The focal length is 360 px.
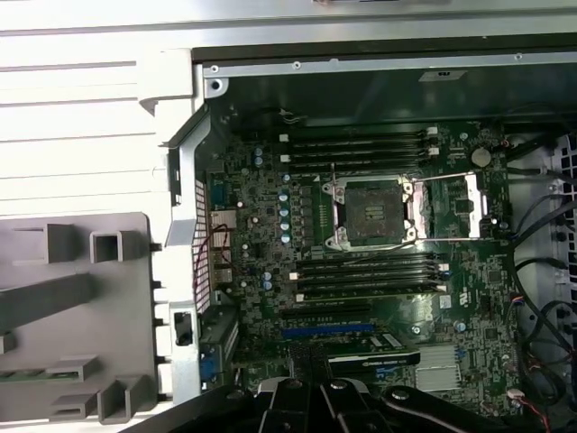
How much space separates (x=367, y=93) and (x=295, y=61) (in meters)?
0.076

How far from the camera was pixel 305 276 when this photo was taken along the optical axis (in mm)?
358

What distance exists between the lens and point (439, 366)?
357 mm

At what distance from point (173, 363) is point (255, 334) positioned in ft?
0.510

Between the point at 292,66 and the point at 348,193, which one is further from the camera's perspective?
the point at 348,193

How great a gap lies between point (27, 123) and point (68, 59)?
3.22 inches

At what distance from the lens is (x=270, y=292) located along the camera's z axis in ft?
1.181

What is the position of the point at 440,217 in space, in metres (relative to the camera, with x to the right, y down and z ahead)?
(0.158, -0.002, 0.367)

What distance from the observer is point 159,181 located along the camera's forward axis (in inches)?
8.97

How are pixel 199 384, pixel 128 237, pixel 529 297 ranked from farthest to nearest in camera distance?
pixel 529 297, pixel 128 237, pixel 199 384

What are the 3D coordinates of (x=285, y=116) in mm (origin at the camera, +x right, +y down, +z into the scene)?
(-1, -95, 329)

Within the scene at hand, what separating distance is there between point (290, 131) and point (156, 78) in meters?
0.166

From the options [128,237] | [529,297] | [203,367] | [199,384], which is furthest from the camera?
[529,297]

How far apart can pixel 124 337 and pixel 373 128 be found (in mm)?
337

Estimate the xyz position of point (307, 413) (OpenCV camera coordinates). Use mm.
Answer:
(6, 51, 94)

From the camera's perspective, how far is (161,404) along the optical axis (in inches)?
14.68

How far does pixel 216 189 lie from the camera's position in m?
0.354

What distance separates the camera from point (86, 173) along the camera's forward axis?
380 mm

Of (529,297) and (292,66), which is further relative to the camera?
(529,297)

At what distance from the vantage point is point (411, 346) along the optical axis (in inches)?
11.97

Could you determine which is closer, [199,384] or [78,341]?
[199,384]

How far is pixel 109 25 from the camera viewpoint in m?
0.385
